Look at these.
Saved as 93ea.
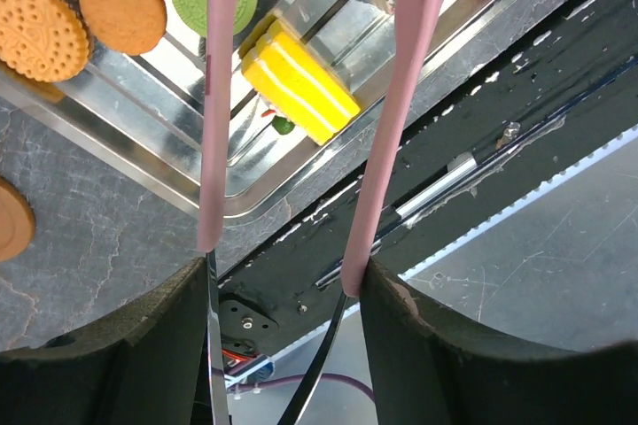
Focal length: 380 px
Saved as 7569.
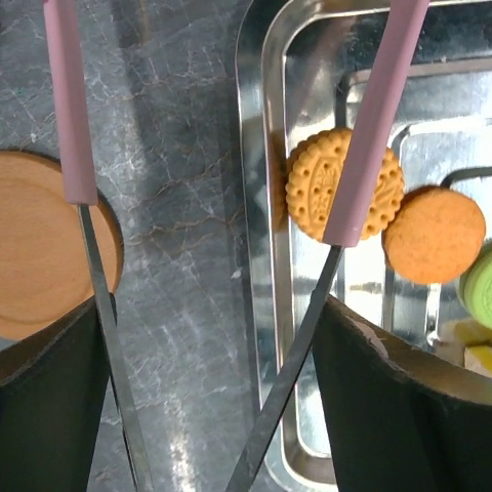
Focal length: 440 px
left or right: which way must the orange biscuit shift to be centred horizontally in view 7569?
left
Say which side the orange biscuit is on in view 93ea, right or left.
left
